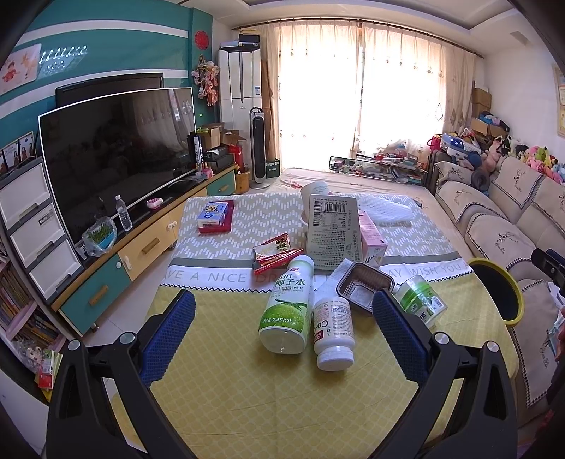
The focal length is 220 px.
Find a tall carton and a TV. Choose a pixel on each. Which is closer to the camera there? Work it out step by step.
Tall carton: at (330, 237), depth ≈ 32.9 cm
TV: at (117, 155), depth ≈ 112.6 cm
Depths: 32.9 < 112.6
Closer to the camera: tall carton
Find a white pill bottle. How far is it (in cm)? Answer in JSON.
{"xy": [333, 328], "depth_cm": 21.2}
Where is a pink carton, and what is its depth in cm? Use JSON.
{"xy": [371, 240], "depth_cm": 33.8}
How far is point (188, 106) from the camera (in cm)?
165.4
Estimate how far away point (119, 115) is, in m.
1.020
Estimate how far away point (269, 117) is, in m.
2.591
